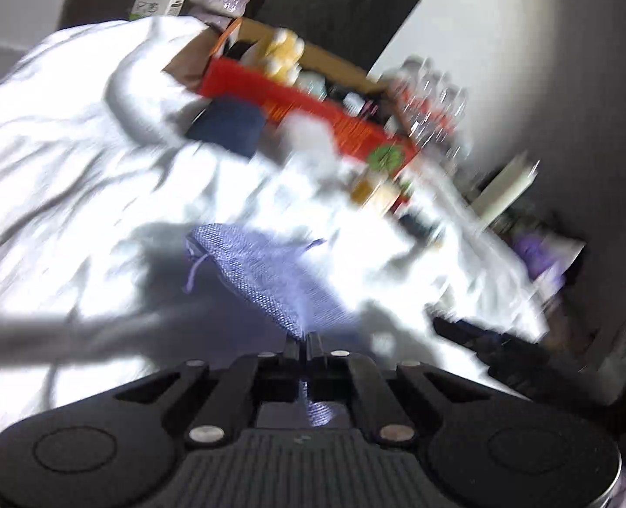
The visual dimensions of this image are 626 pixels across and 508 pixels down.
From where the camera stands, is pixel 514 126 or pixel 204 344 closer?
pixel 204 344

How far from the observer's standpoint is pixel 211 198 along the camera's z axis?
0.247m

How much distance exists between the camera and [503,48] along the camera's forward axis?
1.954ft

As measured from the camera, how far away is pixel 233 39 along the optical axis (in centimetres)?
43.2

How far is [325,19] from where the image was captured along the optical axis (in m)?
0.494

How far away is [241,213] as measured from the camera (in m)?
0.257

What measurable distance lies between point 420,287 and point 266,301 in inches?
7.82

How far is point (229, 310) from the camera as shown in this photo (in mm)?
197

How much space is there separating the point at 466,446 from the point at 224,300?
17.3 cm

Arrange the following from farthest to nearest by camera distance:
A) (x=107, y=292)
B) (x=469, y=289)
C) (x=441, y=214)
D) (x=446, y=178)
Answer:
(x=446, y=178) → (x=441, y=214) → (x=469, y=289) → (x=107, y=292)

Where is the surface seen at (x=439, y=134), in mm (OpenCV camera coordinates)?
(320, -303, 744)

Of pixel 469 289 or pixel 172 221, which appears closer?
pixel 172 221

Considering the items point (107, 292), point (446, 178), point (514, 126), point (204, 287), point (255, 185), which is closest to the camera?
point (107, 292)

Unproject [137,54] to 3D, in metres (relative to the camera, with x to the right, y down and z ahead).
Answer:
(-0.207, -0.240, 0.292)

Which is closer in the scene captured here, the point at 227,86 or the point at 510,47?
the point at 227,86

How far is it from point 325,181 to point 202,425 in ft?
1.088

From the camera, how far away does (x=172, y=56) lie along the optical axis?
0.344 m

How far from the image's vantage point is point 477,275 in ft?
1.373

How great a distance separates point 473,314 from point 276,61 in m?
0.404

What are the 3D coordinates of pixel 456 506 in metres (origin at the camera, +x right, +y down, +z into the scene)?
(0.024, 0.041, 0.037)

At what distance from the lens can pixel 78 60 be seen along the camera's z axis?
0.229 meters

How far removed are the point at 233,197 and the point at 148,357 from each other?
0.488 ft

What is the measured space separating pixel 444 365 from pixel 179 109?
1.258 feet
